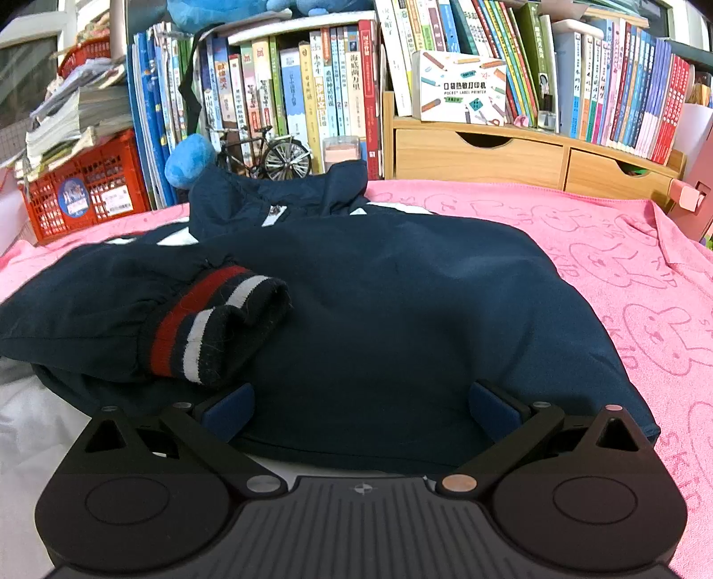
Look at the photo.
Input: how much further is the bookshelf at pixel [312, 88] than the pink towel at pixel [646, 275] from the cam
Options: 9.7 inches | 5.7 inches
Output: 5.7 inches
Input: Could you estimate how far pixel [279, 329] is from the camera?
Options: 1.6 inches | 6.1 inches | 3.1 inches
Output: 6.1 inches
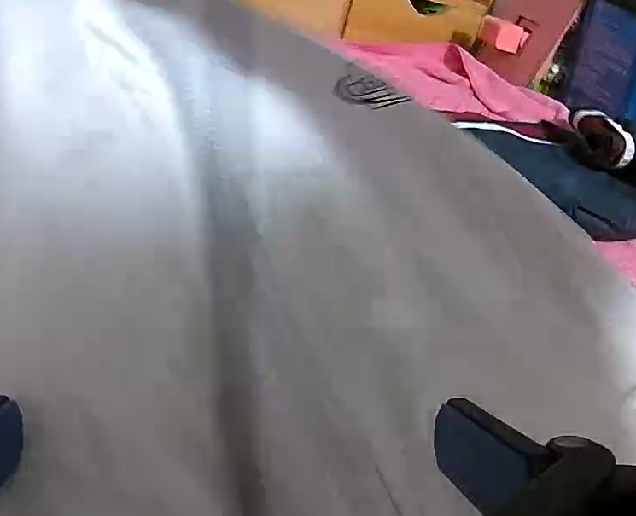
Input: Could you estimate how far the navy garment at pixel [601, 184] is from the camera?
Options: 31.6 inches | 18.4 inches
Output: 18.4 inches
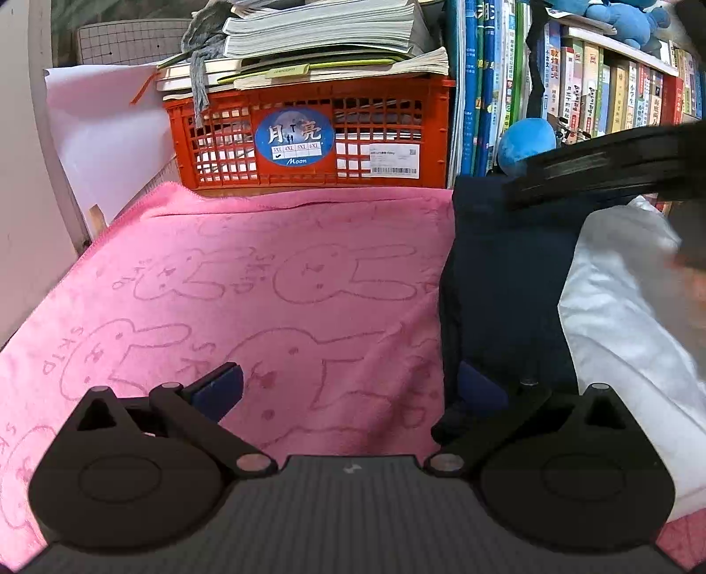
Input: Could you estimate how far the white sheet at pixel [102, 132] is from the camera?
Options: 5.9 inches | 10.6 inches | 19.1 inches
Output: 10.6 inches
